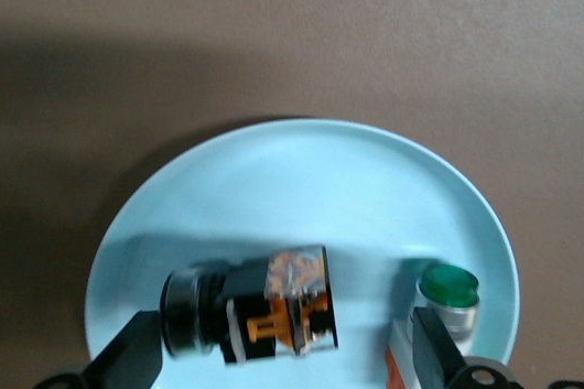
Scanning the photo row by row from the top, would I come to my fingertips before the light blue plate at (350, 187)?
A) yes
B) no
B
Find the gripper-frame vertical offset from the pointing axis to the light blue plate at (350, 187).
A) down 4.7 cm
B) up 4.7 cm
B
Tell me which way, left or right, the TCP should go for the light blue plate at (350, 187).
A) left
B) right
B
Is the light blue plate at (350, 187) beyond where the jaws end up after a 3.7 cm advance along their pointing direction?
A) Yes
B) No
B
